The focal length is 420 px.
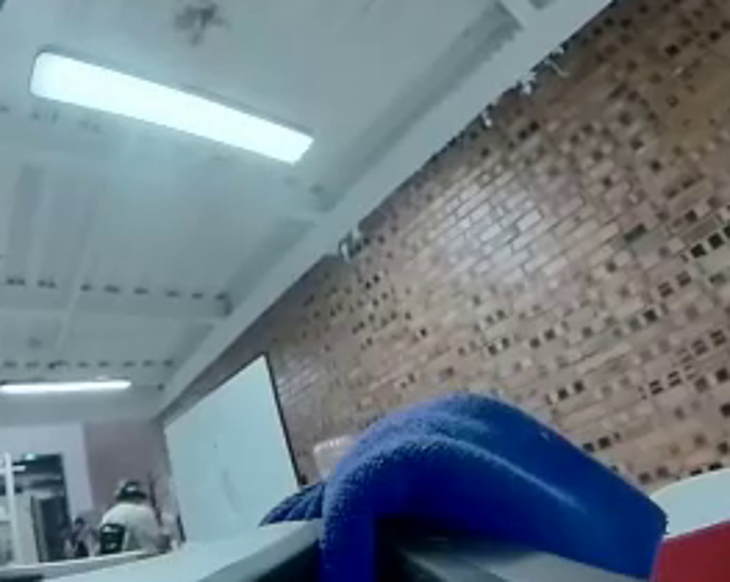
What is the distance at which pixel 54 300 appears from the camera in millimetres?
3259

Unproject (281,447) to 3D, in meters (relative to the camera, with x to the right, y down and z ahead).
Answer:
(-0.395, 0.745, 1.903)

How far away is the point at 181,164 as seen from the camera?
2.571m

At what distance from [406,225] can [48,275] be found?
9.848ft

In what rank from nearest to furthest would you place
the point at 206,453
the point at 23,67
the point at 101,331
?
the point at 23,67
the point at 206,453
the point at 101,331

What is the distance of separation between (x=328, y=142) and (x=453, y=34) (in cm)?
109.2

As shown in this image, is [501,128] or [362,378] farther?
[362,378]

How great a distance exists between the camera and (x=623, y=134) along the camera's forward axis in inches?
68.86

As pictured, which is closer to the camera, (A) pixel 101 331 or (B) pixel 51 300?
(B) pixel 51 300

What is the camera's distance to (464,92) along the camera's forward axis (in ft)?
7.902

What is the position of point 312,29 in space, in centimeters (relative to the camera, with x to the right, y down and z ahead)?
(-27.7, -142.7, 209.7)

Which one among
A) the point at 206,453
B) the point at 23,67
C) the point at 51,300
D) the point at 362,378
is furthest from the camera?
the point at 51,300

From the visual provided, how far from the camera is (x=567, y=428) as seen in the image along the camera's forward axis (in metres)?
1.791

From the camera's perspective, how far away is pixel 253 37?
203.6 cm

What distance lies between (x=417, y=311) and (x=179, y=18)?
1923 mm

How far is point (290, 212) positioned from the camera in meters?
3.068

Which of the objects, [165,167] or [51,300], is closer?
[165,167]

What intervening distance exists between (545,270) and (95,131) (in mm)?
2602

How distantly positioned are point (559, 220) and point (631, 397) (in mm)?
884

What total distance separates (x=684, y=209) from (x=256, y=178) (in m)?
2.581

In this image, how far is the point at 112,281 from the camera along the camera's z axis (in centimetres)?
350.6

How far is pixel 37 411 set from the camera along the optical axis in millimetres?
4454

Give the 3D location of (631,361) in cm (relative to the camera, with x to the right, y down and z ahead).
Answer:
(114.6, 29.3, 163.6)
